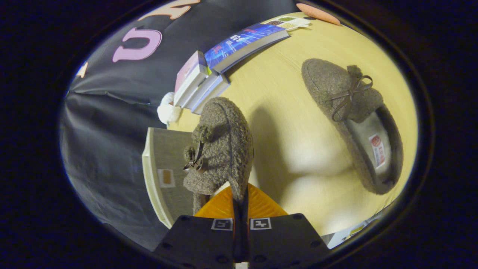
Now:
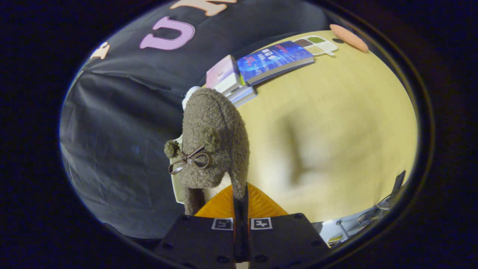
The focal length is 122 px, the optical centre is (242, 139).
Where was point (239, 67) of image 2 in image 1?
[206, 58]
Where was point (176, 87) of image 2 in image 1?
[153, 98]
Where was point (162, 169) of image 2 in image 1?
hidden
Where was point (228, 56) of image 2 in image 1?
[196, 52]
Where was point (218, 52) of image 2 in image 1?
[187, 53]
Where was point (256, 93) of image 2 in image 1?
[229, 82]
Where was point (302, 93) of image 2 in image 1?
[284, 68]
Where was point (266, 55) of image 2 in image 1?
[234, 40]
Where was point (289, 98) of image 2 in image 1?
[269, 77]
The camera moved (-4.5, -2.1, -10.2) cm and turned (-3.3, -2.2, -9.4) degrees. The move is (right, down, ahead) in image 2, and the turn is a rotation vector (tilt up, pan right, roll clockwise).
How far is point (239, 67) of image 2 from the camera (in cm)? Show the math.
Match in image 1: (206, 58)
Lens distortion: too large to triangulate
Depth ≈ 39.7 cm
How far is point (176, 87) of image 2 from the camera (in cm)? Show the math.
Match in image 1: (153, 98)
Lens distortion: too large to triangulate
Depth ≈ 81.2 cm
